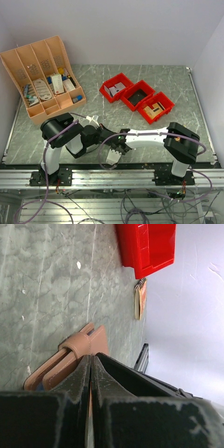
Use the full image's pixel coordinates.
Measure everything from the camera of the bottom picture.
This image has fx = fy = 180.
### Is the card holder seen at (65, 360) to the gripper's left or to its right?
The card holder seen at (65, 360)? left.

